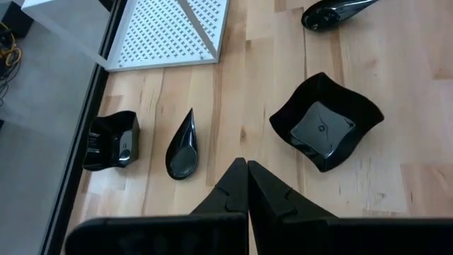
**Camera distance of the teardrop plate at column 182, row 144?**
Approximately 31.6 centimetres.

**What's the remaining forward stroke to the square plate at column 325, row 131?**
Approximately 15.4 centimetres.

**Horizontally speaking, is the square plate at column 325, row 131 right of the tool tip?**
Yep.

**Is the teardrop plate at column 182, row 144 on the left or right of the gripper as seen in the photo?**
Left.

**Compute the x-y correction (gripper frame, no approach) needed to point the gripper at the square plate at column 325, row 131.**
10.3 centimetres right, 3.8 centimetres down.

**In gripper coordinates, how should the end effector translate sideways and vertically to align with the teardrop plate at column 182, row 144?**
7.3 centimetres left, 7.2 centimetres down.

